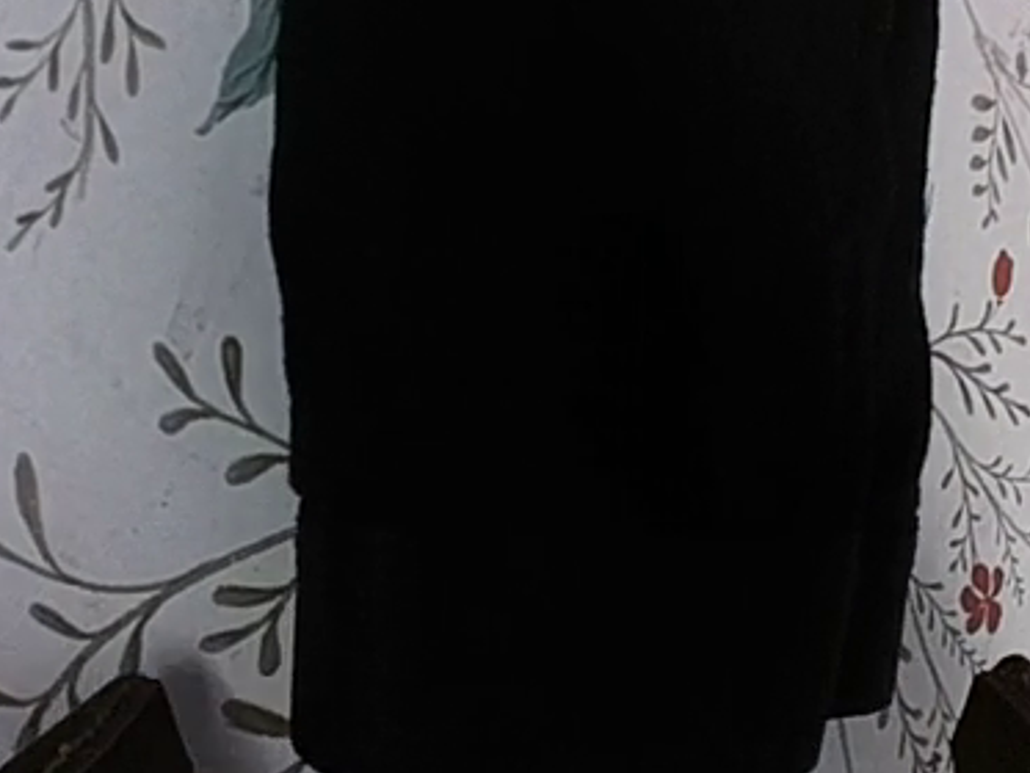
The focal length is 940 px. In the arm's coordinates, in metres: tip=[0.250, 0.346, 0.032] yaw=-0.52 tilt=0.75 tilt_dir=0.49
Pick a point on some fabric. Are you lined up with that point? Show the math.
Fabric: at (614, 213)
Where the gripper would land if lowered straight down: (544, 712)
Error right in the picture ≈ 0.011 m
Error up in the picture ≈ 0.061 m
Picture right, in the arm's axes = (cos(yaw), sin(yaw)) = (cos(-0.52), sin(-0.52)) = (0.868, -0.497)
Picture up, in the arm's axes = (-sin(yaw), cos(yaw)) = (0.497, 0.868)
Move = error right × picture right + error up × picture up = 0.011 × (0.868, -0.497) + 0.061 × (0.497, 0.868) = (0.040, 0.047) m
Goal = tip + move = (0.250, 0.346) + (0.040, 0.047) = (0.290, 0.393) m
Distance to move = √(0.040² + 0.047²) = 0.062 m
Lined up (within 0.02 m)? 0.062 ≥ 0.02, so no
